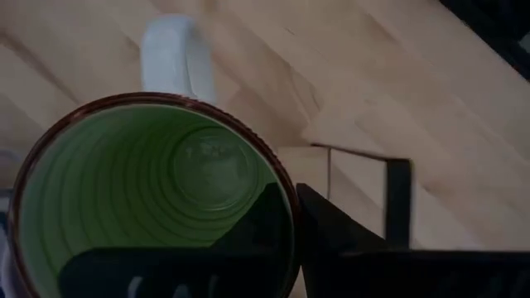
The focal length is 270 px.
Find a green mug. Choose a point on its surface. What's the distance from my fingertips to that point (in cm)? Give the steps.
Where the fingertips would meet: at (291, 198), depth ≈ 11.0 cm
Green mug: at (147, 170), depth ≈ 12.7 cm
Forward = object depth - fingertip depth = 12.7 - 11.0 = 1.7 cm
Right of the fingertips ≈ -6.7 cm
Down from the fingertips ≈ -1.0 cm
Total distance = √(forward² + right² + down²) = √(1.7² + (-6.7)² + (-1.0)²) = 7.0 cm
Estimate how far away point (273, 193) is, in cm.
9.2
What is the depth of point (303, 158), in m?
0.23
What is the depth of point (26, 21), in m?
0.28
